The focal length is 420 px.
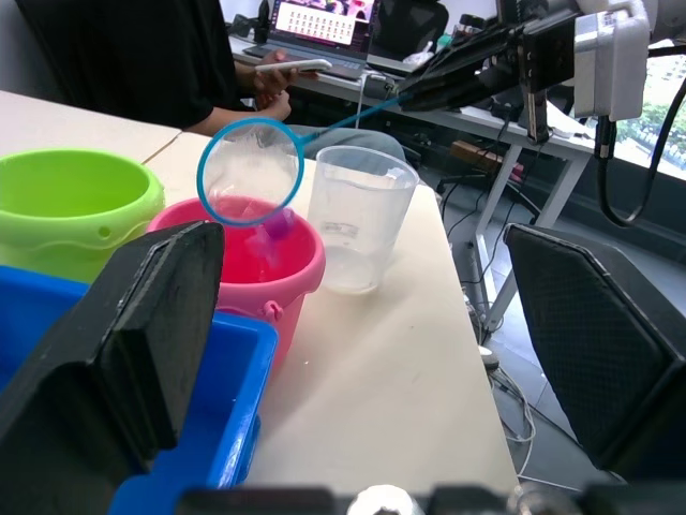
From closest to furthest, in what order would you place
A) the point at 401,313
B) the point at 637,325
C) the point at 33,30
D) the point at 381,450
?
the point at 637,325 < the point at 381,450 < the point at 401,313 < the point at 33,30

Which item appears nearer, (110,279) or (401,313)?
(110,279)

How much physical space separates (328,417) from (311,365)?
1.90 inches

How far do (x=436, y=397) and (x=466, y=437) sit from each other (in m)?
0.036

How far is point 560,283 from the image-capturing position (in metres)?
0.077

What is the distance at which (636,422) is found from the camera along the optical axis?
0.061 metres

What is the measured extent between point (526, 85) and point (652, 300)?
0.228 metres

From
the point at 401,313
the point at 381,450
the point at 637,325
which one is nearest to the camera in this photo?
the point at 637,325

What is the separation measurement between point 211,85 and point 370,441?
2.966 ft

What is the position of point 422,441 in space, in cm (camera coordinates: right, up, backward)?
(5.6, -12.6, -28.2)

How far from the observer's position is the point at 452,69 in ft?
0.873

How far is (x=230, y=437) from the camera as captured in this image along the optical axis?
0.166m

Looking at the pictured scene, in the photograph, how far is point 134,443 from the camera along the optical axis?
6.4 centimetres

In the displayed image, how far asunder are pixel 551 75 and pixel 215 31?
34.95 inches

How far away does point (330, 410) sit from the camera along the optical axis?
0.289 m

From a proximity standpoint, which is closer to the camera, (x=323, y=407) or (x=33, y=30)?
(x=323, y=407)

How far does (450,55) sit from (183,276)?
0.255 meters

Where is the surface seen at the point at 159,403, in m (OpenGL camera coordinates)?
(-0.028, -0.023, -0.064)

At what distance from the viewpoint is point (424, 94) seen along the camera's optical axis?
0.930 ft

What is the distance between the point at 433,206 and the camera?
2.070 feet

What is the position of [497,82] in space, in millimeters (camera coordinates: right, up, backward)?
(99, 108, -264)

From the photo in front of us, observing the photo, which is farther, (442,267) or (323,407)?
(442,267)

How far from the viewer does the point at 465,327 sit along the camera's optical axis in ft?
1.312
